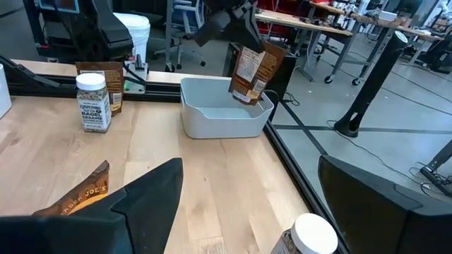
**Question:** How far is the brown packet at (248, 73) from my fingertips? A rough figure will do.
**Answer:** Distance from the claw tips to the brown packet at (248, 73) is estimated at 14 in.

